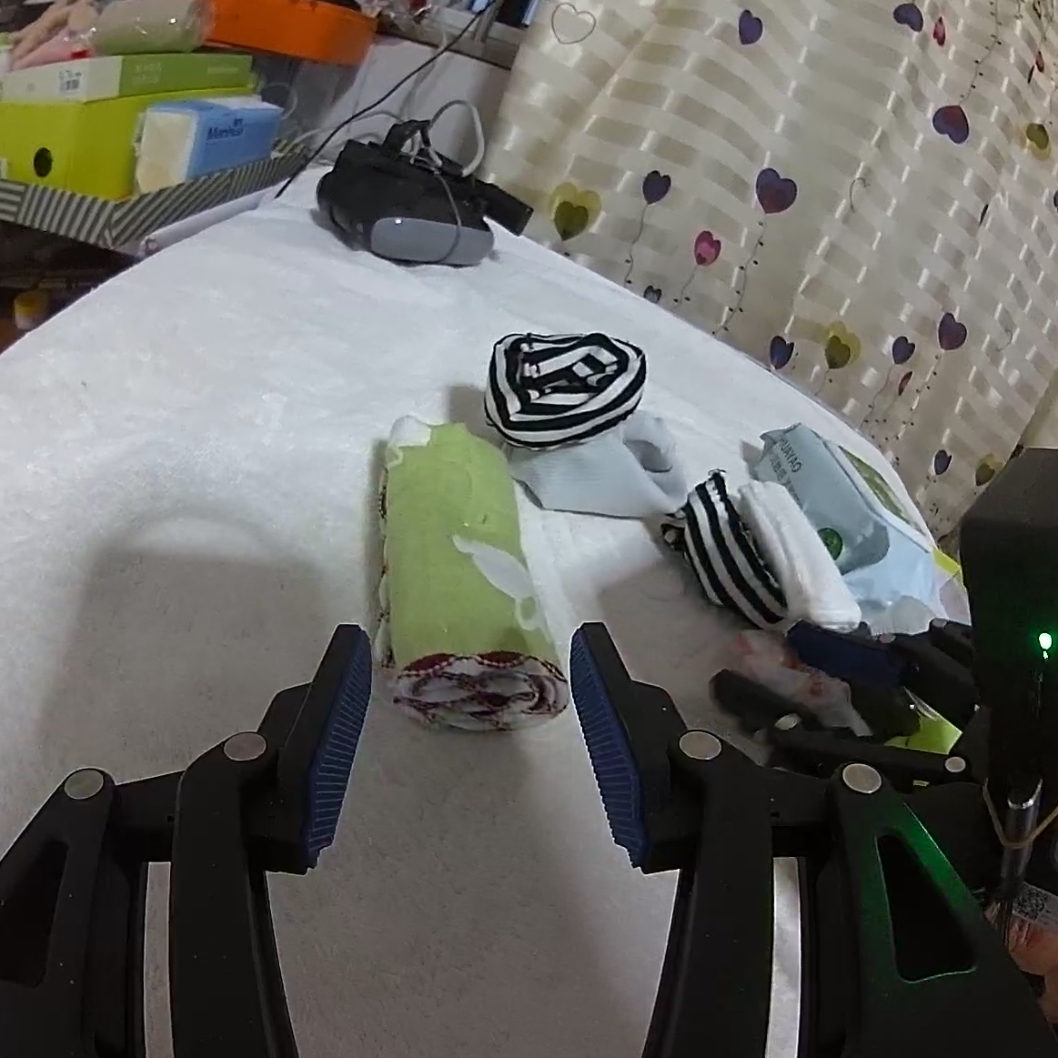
More than 20 millimetres wide: is that true of the black-and-white striped roll at (x=557, y=390)? True or false? Answer: True
Give me the range from the camera to the black-and-white striped roll at (x=557, y=390). In mm, please. A rough figure will do. Answer: ~217 millimetres
